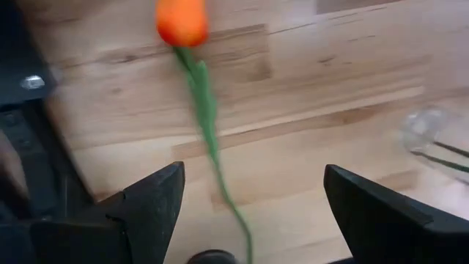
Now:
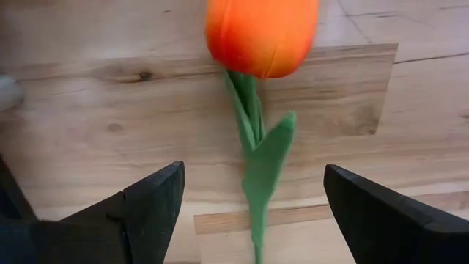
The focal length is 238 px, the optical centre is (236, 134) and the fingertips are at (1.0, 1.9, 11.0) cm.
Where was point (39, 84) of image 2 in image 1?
[71, 69]
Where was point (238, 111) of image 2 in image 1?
[185, 72]
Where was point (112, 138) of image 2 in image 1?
[115, 97]
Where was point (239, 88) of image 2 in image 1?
[182, 57]
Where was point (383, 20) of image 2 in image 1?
[252, 12]
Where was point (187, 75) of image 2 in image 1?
[154, 54]
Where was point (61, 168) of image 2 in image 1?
[88, 121]
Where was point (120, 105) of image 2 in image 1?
[118, 76]
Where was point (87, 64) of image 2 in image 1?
[96, 54]
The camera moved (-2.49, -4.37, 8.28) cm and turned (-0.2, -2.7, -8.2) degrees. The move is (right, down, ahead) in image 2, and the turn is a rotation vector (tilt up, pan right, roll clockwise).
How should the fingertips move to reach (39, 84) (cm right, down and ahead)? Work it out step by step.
Match in image 1: (71, 69)
Lens distortion: small
Corrected for the turn = (71, 69) rotated by (0.2, 2.7, 8.2) degrees = (97, 49)
Shift in x = 97 - 39 = 58 px
Pixels from centre = 97 - 236 = -139 px
Depth = (focal length * move right - pixels from centre * move ahead) / shift = (238 * (-2.49) - (-139) * 8.28) / 58 = (-592.62 - (-1150.92)) / 58 = 558.3 / 58 = 9.6 cm
Right of the camera = (x - centre x) * depth / focal length = (39 - 236) * 9.6 / 238 = -7.9 cm
Down from the camera = (y - centre y) * depth / focal length = (84 - 134) * 9.6 / 238 = -2.0 cm
Offset = (right, down, depth) - fingertips = (-7.9, -2.0, 9.6) - (1.0, 1.9, 11.0) = (-8.9, -3.9, -1.4) cm
Between the fingers? no
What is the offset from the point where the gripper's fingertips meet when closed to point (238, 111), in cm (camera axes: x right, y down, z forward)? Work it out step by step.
Match in image 1: (185, 72)
Lens distortion: small
Corrected for the turn = (185, 72) rotated by (0.2, 2.7, 8.2) degrees = (206, 66)
Shift in y = 66 - 111 = -45 px
Pixels from centre = 66 - 134 = -68 px
Depth = (focal length * move down - pixels from centre * move ahead) / shift = (238 * (-4.37) - (-68) * 8.28) / (-45) = (-1040.06 - (-563.04)) / (-45) = -477.02 / (-45) = 10.6 cm
Right of the camera = (x - centre x) * depth / focal length = (238 - 236) * 10.6 / 238 = 0.1 cm
Down from the camera = (y - centre y) * depth / focal length = (111 - 134) * 10.6 / 238 = -1.0 cm
Offset = (right, down, depth) - fingertips = (0.1, -1.0, 10.6) - (1.0, 1.9, 11.0) = (-0.9, -2.9, -0.4) cm
Between the fingers? no
